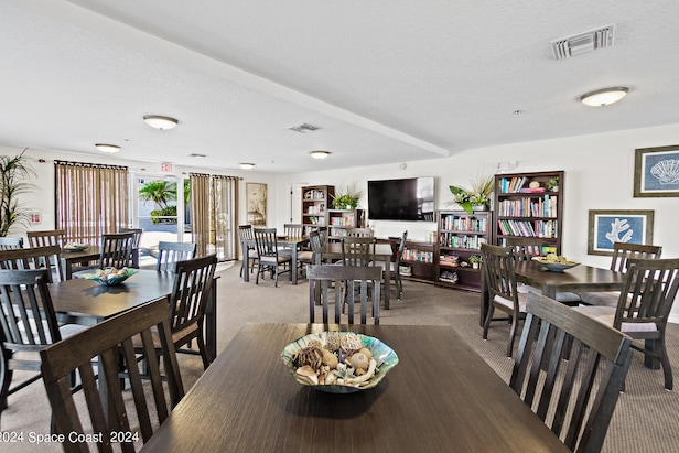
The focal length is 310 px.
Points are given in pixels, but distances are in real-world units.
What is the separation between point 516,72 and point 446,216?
3.24 m

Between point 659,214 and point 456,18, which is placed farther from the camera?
point 659,214

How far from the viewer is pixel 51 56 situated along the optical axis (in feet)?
6.63

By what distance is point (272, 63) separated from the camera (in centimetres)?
228

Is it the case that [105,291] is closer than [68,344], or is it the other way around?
[68,344]

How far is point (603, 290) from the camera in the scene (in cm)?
249

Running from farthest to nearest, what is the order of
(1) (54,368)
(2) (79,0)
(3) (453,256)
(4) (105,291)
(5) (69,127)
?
(3) (453,256) → (5) (69,127) → (4) (105,291) → (2) (79,0) → (1) (54,368)

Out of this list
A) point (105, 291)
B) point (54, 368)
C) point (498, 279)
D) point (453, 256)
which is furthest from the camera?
point (453, 256)

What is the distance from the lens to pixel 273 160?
6.02 m

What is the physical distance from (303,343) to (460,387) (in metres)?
0.56

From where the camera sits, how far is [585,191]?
4239 mm

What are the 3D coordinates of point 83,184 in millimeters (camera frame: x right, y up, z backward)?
(-4534, 742, -5431)

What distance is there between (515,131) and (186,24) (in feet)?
13.0

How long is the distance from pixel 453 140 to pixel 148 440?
15.8 feet

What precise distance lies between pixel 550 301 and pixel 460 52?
1.77 m

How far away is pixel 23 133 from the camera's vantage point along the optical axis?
402cm

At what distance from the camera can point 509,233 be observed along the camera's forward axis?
472 centimetres

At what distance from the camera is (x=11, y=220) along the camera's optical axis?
463 centimetres

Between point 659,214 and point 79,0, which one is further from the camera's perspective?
point 659,214

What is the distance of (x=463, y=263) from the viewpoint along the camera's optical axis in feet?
17.1

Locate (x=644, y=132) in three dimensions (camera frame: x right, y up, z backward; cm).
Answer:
(374, 115, -383)

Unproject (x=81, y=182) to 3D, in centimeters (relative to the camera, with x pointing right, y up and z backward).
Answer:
(-455, 78, -541)

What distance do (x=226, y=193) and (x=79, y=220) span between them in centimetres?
287
